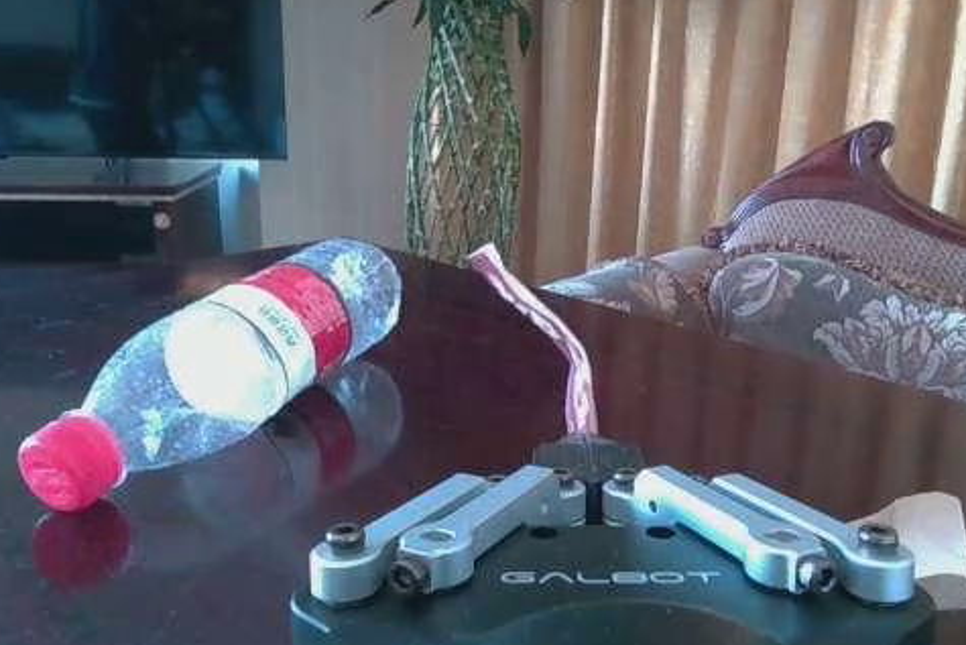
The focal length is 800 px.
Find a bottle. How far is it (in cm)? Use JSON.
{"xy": [214, 367], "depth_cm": 32.9}
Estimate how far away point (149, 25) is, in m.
2.134
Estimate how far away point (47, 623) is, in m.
0.234
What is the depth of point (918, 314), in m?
1.311
